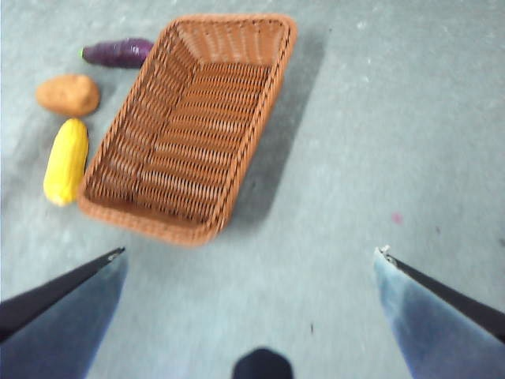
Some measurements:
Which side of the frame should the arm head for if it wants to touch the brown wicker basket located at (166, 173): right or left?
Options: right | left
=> left
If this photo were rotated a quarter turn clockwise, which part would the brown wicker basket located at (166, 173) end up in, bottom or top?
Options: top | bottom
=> top
